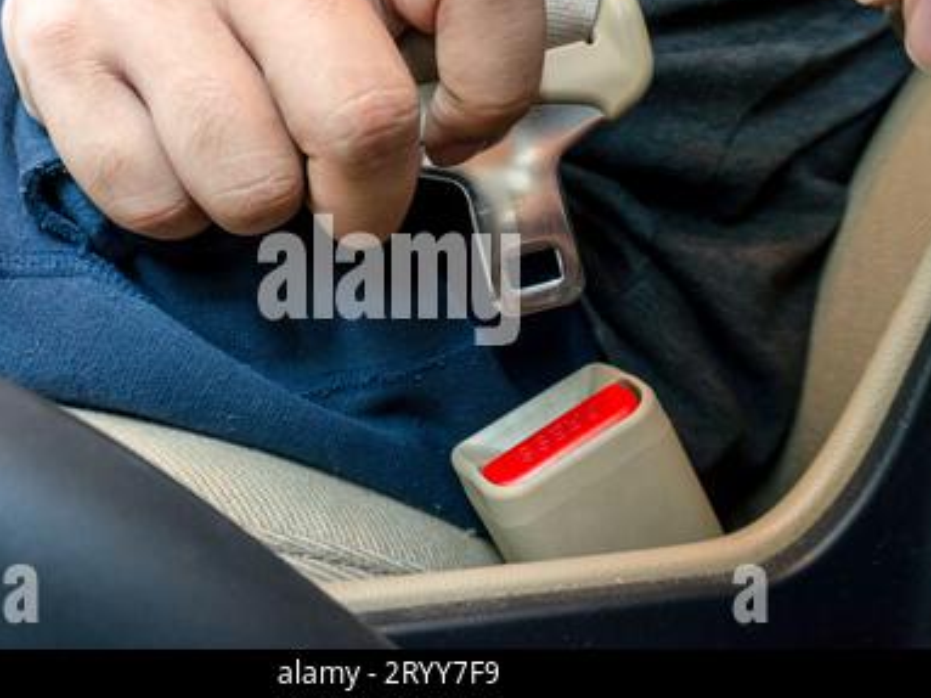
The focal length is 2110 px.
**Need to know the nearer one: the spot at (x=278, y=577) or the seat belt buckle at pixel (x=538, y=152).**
spot at (x=278, y=577)

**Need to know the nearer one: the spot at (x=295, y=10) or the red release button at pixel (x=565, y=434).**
spot at (x=295, y=10)

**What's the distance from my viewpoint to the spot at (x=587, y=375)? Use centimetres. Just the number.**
42.0

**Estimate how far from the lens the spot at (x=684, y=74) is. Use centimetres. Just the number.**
43.7

